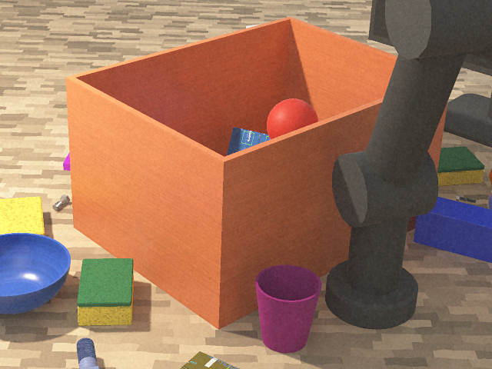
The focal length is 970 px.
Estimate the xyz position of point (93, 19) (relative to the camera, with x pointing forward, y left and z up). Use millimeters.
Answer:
(2085, 328, 355)

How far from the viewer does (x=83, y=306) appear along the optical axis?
43.86 inches

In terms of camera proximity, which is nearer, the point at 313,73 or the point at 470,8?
the point at 470,8

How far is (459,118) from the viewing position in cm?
167.1

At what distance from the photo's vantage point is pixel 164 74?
132.1cm

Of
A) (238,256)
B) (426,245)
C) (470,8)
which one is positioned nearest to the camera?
(470,8)

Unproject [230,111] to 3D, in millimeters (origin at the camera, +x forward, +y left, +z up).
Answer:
(1438, 23, 109)

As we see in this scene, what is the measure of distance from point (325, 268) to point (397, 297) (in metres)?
0.12

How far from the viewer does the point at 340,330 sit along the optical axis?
3.740 feet

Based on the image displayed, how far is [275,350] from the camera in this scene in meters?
1.10

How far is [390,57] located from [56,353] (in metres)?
0.60

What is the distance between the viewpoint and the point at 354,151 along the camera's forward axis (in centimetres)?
118.6

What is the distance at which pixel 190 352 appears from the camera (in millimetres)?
1094

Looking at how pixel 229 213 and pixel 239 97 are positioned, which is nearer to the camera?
pixel 229 213

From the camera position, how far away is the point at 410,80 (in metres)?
0.97

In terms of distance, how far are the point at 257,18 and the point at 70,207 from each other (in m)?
0.90

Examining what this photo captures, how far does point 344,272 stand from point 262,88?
391 millimetres
